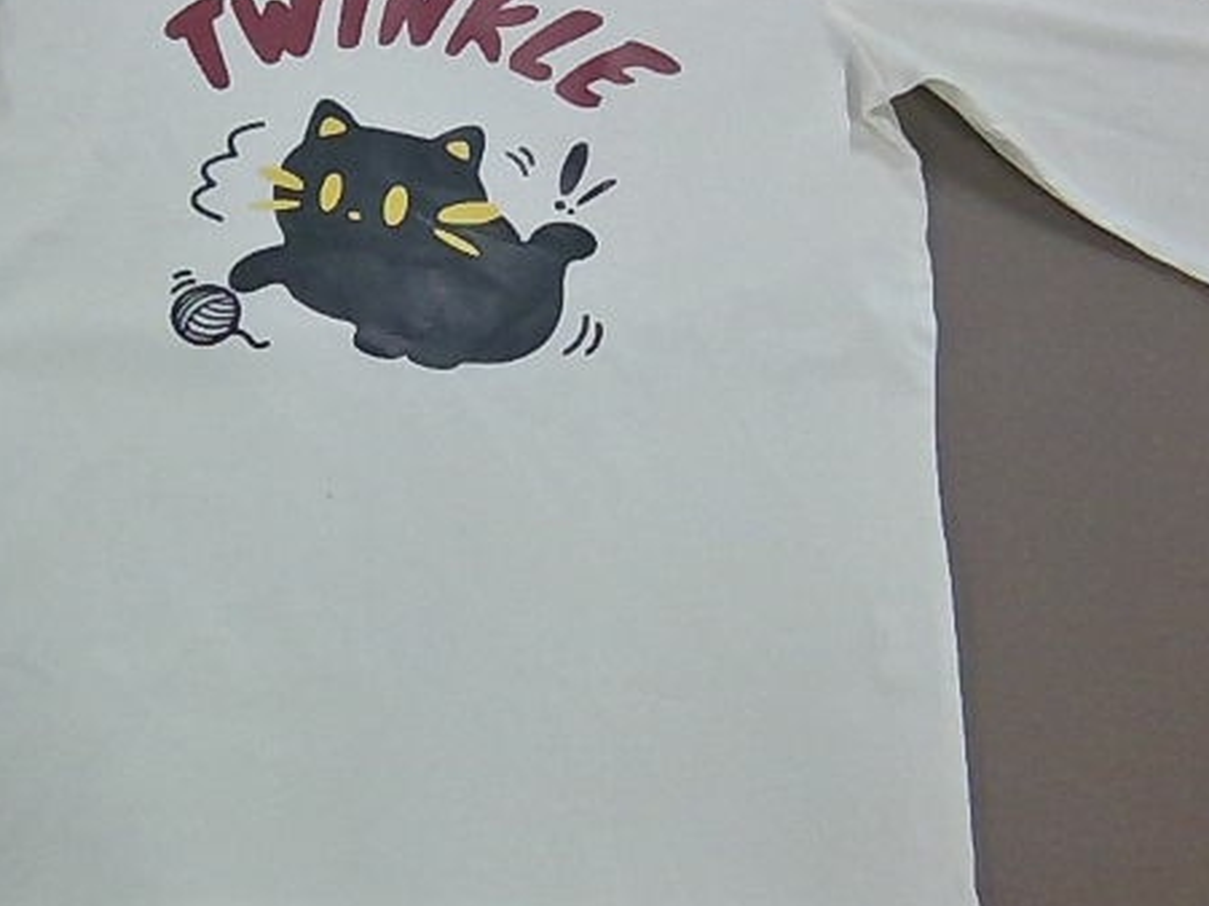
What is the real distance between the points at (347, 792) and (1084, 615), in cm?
32.5
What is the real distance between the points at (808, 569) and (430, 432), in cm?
17.4
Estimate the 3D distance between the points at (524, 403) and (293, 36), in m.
0.214
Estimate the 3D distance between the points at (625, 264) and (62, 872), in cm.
35.8
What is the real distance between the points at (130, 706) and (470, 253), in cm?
25.1
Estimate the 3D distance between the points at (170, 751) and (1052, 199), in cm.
46.9
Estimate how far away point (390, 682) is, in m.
0.791
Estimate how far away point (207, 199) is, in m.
0.869
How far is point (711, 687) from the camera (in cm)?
79.4
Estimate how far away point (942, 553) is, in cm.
81.1
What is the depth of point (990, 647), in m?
0.797
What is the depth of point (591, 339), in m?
0.841
